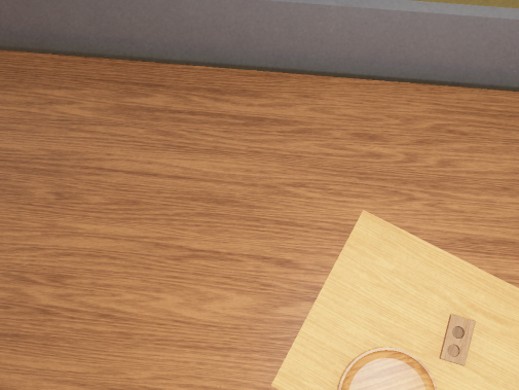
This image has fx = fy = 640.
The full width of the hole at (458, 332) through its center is 2 cm.
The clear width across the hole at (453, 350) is 2 cm.
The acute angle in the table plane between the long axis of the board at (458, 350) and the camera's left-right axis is 72°.
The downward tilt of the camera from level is 74°.
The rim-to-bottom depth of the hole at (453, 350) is 1 cm.
